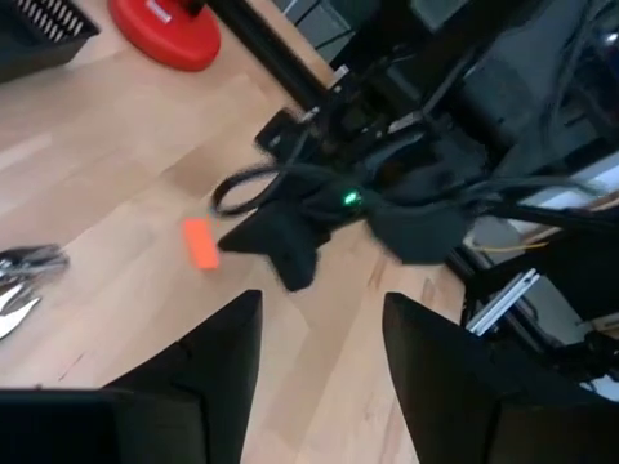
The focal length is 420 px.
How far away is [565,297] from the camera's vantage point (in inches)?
141.91

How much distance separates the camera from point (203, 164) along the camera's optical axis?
47.7 centimetres

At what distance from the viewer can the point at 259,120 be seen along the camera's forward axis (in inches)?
23.03

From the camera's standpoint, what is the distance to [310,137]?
332mm

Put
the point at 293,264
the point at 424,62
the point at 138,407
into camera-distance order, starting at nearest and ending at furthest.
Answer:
the point at 138,407 < the point at 293,264 < the point at 424,62

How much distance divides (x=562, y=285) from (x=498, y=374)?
4.093 m

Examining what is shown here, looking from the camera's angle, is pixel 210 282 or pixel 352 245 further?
pixel 352 245

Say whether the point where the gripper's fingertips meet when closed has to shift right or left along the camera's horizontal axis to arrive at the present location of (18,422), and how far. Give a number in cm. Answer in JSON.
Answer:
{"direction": "left", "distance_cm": 2.8}

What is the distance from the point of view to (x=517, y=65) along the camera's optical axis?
29.4 centimetres

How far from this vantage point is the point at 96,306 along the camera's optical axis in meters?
0.328

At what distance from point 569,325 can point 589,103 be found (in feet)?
5.643

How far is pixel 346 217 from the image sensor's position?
0.329 meters

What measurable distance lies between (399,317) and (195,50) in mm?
519

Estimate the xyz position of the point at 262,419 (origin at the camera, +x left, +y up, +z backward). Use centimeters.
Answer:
(4.4, -17.3, -38.1)

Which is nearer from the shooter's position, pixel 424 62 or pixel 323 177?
pixel 323 177

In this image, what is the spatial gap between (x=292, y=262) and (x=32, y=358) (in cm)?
19.8

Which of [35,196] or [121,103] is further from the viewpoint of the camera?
[121,103]

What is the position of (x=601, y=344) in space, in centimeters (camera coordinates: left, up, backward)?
(-50.5, -19.6, -74.9)

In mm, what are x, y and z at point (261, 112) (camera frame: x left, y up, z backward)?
(69, 170, -593)

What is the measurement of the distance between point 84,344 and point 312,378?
23.1 cm

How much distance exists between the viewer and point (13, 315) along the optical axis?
0.283 metres

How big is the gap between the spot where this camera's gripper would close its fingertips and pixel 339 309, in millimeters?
416

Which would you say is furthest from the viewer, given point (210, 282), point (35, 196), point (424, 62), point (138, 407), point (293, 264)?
point (424, 62)

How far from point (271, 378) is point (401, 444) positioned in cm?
19.1

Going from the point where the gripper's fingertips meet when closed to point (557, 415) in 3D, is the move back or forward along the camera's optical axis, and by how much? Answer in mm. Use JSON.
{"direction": "back", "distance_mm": 60}

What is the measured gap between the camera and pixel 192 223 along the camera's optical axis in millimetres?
428

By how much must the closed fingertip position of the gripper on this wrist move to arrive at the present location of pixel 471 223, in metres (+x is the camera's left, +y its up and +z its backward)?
(-0.098, 0.025, -0.158)
